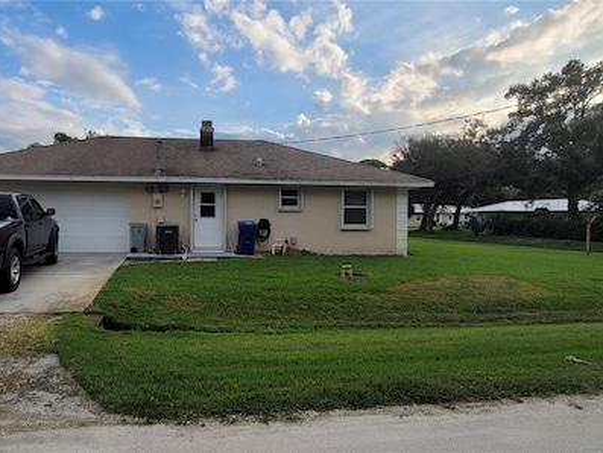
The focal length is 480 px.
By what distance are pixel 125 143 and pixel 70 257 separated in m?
5.27

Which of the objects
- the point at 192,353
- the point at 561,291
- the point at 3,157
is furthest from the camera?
the point at 3,157

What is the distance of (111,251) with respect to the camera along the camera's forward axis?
514 inches

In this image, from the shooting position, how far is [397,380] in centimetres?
431

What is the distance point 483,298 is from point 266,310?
4.00 metres

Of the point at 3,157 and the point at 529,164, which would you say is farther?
the point at 529,164

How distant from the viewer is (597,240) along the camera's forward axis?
29.8 meters

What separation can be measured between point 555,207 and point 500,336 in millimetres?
54982

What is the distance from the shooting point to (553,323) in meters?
8.01

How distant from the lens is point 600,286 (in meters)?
10.3

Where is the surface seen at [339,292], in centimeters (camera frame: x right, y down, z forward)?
(65, 118, 871)

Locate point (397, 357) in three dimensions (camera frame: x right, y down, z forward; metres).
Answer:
(0.96, 1.34, 5.06)

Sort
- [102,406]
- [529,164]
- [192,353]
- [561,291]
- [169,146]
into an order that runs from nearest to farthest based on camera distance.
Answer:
[102,406] → [192,353] → [561,291] → [169,146] → [529,164]

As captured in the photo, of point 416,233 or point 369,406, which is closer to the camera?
point 369,406

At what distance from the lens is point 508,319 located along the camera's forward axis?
8.08 meters

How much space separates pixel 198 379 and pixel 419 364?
7.15ft

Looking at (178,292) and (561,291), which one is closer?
(178,292)

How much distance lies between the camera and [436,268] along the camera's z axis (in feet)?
37.9

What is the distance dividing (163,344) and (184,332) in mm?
865

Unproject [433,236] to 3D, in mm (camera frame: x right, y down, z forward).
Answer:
(10401, 792, 40109)

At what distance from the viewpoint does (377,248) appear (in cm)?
1455

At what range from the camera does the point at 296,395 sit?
3.88 meters

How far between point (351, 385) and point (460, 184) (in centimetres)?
3982
